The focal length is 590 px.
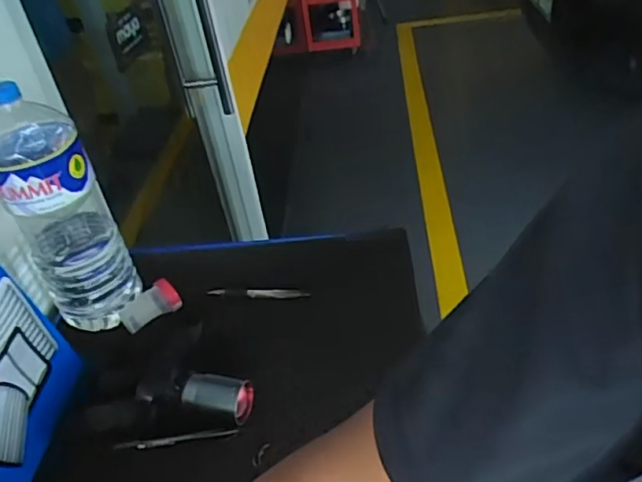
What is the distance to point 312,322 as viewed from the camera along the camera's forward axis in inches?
28.11

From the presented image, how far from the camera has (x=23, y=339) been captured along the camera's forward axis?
1.982 feet

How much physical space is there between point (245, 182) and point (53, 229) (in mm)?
1649

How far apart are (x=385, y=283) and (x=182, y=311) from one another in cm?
25.8

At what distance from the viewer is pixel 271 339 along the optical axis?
71.7cm

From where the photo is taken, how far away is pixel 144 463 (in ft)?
1.913

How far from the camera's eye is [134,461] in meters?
0.583

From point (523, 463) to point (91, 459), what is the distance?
1.558ft

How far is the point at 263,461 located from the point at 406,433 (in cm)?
34.5

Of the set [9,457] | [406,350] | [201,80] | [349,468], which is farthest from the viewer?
[201,80]

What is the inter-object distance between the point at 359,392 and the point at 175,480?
8.53 inches

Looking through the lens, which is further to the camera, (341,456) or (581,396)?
(341,456)

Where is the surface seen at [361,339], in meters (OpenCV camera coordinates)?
(0.048, 0.117, 0.696)

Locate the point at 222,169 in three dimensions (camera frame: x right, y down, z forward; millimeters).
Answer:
(-397, -287, 2366)

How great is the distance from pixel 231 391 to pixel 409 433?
36.8 cm

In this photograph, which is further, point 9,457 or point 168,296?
point 168,296

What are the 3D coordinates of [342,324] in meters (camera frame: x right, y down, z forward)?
(0.026, 0.101, 0.708)

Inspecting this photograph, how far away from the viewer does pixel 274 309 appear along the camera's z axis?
73.7cm

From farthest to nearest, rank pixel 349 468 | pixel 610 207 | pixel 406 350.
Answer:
1. pixel 406 350
2. pixel 349 468
3. pixel 610 207

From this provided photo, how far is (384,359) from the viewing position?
0.686m

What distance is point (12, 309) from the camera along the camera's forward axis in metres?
0.587

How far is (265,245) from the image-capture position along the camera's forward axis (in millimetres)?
831
